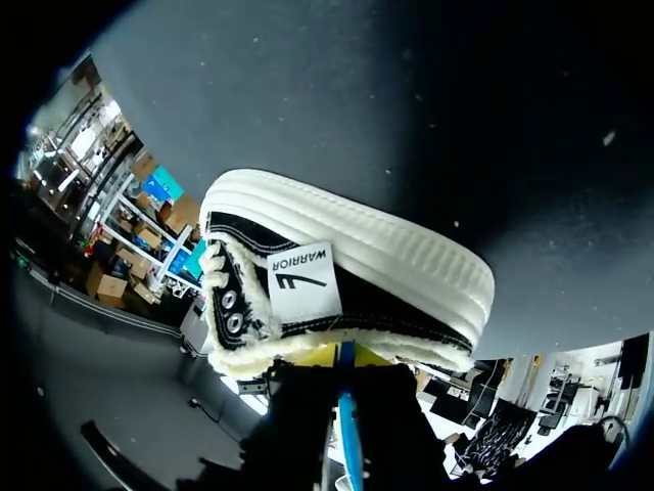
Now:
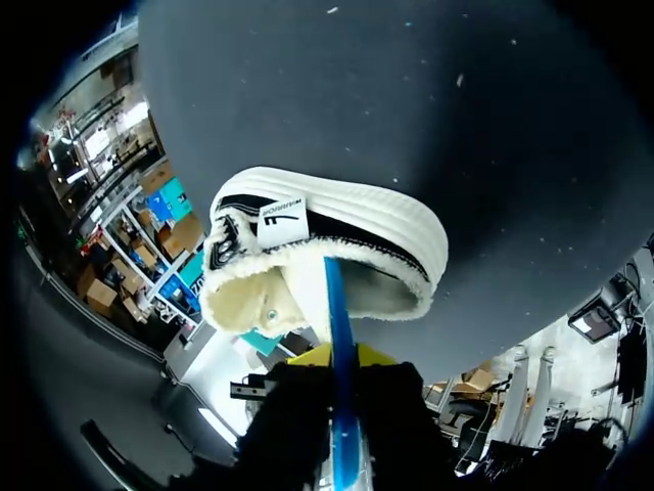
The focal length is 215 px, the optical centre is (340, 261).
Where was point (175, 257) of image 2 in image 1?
[179, 232]
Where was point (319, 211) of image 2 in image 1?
[350, 268]
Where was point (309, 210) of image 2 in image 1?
[336, 265]
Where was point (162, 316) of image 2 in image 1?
[175, 292]
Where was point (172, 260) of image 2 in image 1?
[177, 235]
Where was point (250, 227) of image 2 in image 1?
[258, 276]
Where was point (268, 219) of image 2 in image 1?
[281, 278]
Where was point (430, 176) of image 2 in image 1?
[491, 233]
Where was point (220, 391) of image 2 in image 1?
hidden
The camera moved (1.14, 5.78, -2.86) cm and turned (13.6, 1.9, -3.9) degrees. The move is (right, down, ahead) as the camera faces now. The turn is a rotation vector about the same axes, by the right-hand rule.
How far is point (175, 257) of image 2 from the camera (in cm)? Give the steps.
Match in image 1: (179, 232)
Lens distortion: too large to triangulate
Depth by eye: about 243.5 cm
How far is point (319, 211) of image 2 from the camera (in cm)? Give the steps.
Match in image 1: (350, 268)
Lens distortion: small
Corrected for the turn = (350, 268) rotated by (-13.6, -1.9, 3.9) degrees = (341, 321)
Shift in y = 321 - 211 = 110 px
Pixels from centre = 321 - 261 = 60 px
Depth = (focal length * move down - pixels from centre * move ahead) / shift = (215 * 5.78 - 60 * (-2.86)) / 110 = (1242.7 - (-171.6)) / 110 = 1414.3 / 110 = 12.9 cm
